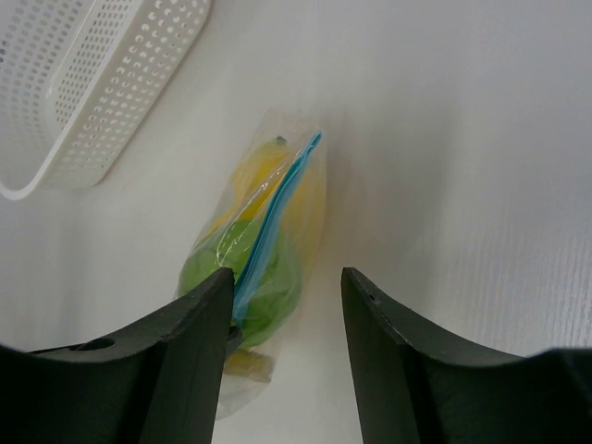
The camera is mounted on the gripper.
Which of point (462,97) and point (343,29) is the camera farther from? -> Point (343,29)
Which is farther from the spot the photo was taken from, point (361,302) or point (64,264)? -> Point (64,264)
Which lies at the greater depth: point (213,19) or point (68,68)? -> Point (68,68)
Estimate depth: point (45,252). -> 0.516 m
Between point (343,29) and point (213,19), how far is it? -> 0.153 m
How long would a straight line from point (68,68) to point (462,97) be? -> 0.512 m
